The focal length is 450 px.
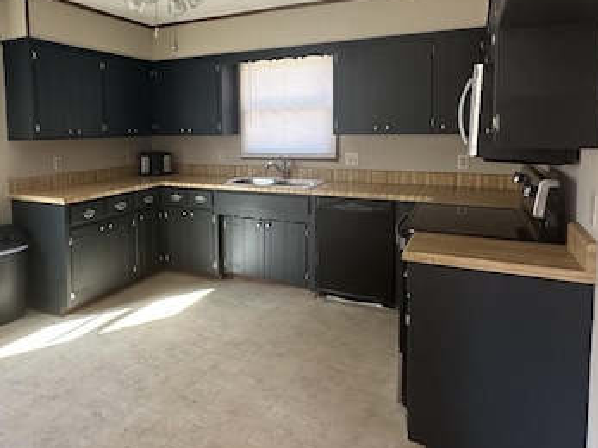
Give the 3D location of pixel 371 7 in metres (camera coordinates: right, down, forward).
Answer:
(0.60, -1.86, 3.69)

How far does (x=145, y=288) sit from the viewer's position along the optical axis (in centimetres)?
418

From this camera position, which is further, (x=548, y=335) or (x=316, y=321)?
(x=316, y=321)

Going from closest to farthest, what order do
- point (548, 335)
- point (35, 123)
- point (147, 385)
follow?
1. point (548, 335)
2. point (147, 385)
3. point (35, 123)

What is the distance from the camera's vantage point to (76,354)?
9.71ft

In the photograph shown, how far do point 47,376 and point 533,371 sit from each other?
254cm

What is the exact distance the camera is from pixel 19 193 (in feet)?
11.5

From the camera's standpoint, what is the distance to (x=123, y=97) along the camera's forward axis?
4.19 m

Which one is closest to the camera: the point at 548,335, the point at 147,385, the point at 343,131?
the point at 548,335

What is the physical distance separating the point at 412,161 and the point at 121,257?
2.73 metres

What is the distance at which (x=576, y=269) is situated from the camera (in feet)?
6.05

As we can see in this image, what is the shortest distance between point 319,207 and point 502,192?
1430mm

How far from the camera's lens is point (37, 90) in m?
3.28

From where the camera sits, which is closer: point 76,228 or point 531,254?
point 531,254

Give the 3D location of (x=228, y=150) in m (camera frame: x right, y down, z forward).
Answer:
(-0.78, -0.81, 4.70)

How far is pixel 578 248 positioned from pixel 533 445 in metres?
0.79

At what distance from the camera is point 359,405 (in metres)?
2.59

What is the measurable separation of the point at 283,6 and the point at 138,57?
5.33 feet

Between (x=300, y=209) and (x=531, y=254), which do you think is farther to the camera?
(x=300, y=209)

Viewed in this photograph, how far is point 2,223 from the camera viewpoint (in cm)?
348

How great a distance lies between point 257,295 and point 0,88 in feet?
9.11

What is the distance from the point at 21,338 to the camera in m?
3.16

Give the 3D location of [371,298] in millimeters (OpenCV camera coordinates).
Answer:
(547, 559, 3849)
